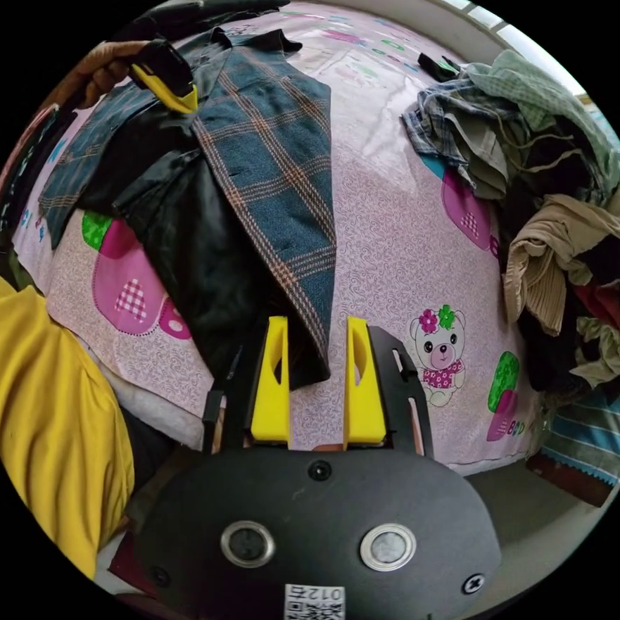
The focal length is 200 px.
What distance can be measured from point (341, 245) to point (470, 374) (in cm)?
34.3

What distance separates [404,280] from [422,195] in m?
0.156

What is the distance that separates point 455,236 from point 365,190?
18.6 centimetres

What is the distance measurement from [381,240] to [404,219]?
2.24 inches

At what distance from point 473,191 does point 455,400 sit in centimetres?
42.9

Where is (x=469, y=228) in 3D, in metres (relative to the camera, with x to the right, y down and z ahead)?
(0.302, -0.159, 0.283)

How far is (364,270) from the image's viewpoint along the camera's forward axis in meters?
0.236

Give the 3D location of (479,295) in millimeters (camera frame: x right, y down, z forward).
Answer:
(322, -31, 290)

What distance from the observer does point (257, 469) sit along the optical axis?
4.2 cm

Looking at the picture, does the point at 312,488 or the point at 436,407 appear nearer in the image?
the point at 312,488

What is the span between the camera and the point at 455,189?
0.911ft

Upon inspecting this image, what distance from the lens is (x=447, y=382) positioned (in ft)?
0.915

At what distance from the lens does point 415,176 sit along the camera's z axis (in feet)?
0.841

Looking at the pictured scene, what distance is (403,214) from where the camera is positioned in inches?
9.81

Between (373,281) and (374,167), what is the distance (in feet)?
0.579

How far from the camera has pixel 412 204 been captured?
253 millimetres

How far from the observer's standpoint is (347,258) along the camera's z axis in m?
0.231

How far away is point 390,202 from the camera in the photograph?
9.63 inches

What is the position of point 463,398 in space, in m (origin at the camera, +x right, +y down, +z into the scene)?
(0.300, 0.172, 0.290)

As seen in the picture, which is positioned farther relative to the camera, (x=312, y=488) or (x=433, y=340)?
(x=433, y=340)
